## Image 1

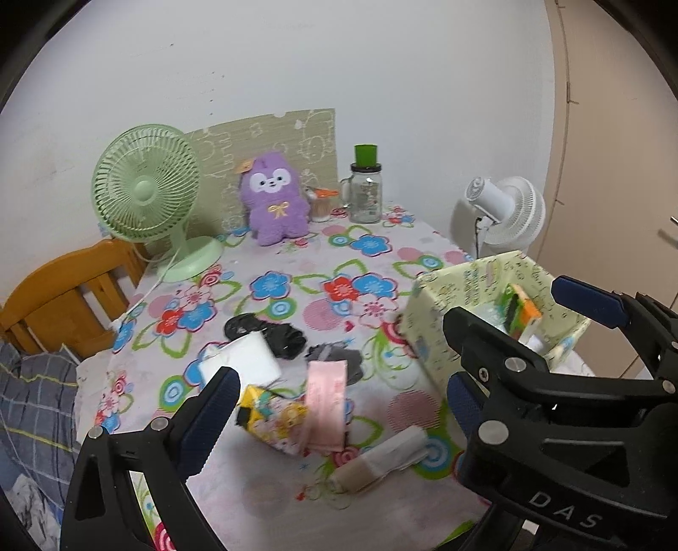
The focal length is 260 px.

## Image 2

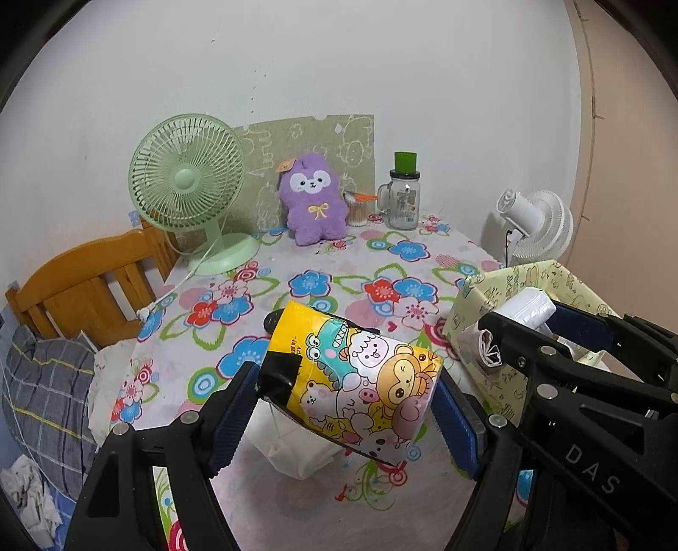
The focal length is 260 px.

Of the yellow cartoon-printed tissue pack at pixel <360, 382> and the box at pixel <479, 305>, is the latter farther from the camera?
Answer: Yes
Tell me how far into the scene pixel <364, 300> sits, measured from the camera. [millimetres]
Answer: I'd say 398 millimetres.
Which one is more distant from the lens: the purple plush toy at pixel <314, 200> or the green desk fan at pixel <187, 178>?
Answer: The purple plush toy is the more distant one.
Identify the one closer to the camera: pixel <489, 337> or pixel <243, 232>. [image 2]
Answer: pixel <489, 337>
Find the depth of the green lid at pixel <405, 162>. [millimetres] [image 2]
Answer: Maybe 517 millimetres.
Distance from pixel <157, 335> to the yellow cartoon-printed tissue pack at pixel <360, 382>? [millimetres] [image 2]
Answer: Just about 402 millimetres.
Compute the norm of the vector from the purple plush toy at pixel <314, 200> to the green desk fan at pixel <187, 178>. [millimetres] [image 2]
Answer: My estimate is 273 millimetres.
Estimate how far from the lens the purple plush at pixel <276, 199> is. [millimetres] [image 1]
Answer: About 516 millimetres.
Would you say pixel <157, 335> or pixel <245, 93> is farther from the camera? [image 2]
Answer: Looks like pixel <245, 93>.
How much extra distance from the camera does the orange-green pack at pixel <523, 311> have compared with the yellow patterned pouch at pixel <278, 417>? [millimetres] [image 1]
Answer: Approximately 56 millimetres.
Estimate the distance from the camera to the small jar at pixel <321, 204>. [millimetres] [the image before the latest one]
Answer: The small jar at pixel <321, 204> sits about 597 millimetres away.
